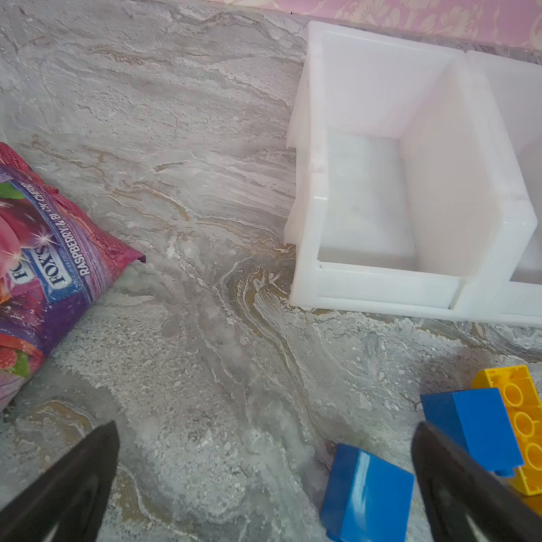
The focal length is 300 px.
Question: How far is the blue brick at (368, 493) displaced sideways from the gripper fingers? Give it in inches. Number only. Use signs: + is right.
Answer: +2.1

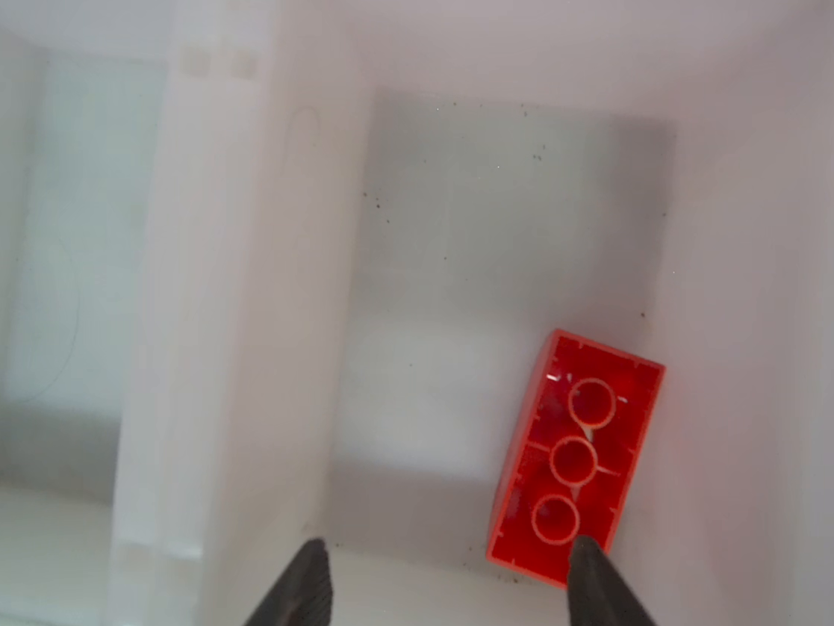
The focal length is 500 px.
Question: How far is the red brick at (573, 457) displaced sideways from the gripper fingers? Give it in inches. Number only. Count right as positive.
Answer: +1.4

